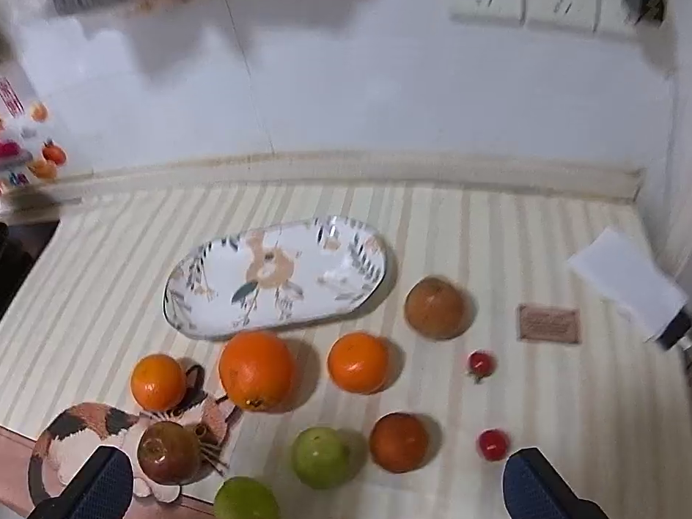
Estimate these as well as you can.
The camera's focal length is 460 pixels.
Would it be a mistake to say the orange seen at (255, 368) is bigger than the plate seen at (300, 272)?

Yes

After rotating the image a quarter turn to the left, would the orange seen at (255, 368) sit above or below the small red tomato seen at (492, 444)?

Below

If a scanner moves across this frame left to right, which of the orange seen at (255, 368) or the small red tomato seen at (492, 444) gets scanned earlier?

The orange

If an opening were sized for the orange seen at (255, 368) but the plate seen at (300, 272) needed to pass through, would it be too narrow or too wide?

Too narrow

